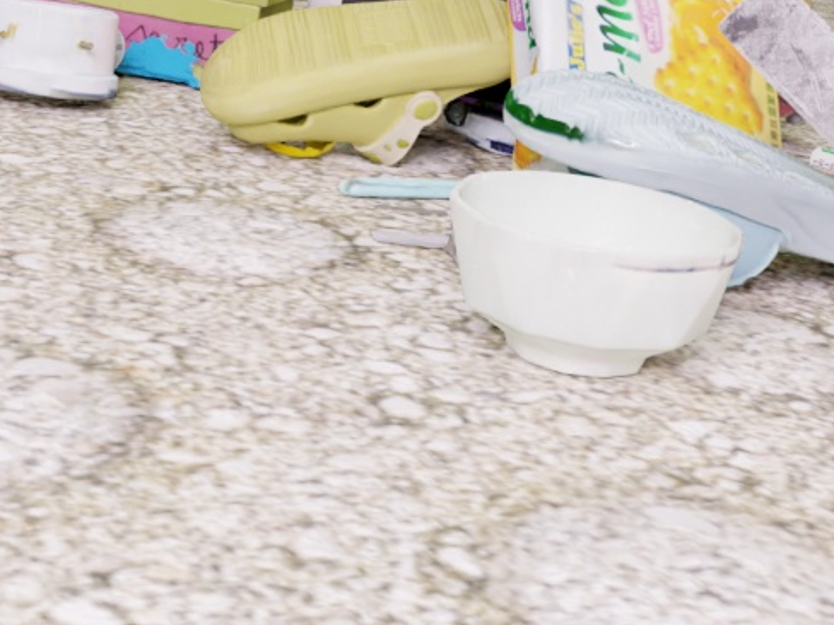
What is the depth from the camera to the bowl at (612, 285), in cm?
62.1
